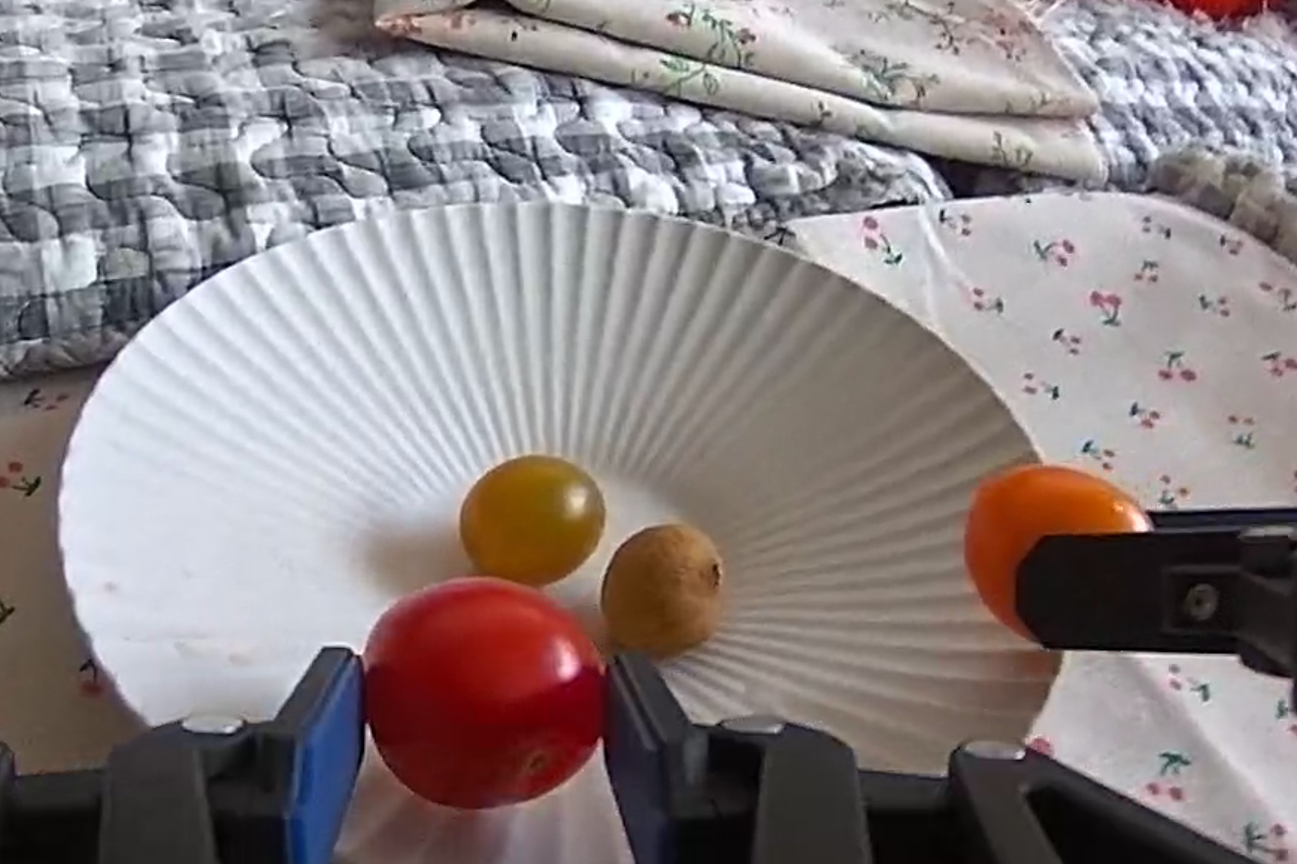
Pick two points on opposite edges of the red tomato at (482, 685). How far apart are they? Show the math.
Physical size ≈ 3.2 cm
Edge pixels: (482, 579), (482, 809)
Size in pixels = 809 - 579 = 230 px
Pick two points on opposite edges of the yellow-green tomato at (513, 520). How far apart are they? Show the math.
Physical size ≈ 3.2 cm
Edge pixels: (458, 520), (605, 520)
Size in pixels = 605 - 458 = 147 px
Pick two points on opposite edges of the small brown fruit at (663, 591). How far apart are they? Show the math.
Physical size ≈ 2.5 cm
Edge pixels: (601, 589), (723, 594)
Size in pixels = √((723 - 601)² + (594 - 589)²) = 122 px
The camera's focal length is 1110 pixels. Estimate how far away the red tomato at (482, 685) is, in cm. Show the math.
Depth = focal length × physical size / size in pixels = 1110 × 3.2 / 230 = 15.4 cm
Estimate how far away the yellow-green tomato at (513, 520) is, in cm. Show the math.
Depth = focal length × physical size / size in pixels = 1110 × 3.2 / 147 = 24.2 cm
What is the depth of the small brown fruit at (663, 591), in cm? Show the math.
Depth = focal length × physical size / size in pixels = 1110 × 2.5 / 122 = 22.7 cm
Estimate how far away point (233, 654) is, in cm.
20.0
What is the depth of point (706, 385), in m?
0.288
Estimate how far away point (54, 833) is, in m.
0.088
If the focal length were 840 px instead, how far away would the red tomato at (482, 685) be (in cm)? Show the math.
Depth = focal length × physical size / size in pixels = 840 × 3.2 / 230 = 11.7 cm
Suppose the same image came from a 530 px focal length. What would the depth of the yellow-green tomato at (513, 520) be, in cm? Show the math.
Depth = focal length × physical size / size in pixels = 530 × 3.2 / 147 = 11.5 cm
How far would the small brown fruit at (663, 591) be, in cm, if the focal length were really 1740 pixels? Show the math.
Depth = focal length × physical size / size in pixels = 1740 × 2.5 / 122 = 35.7 cm
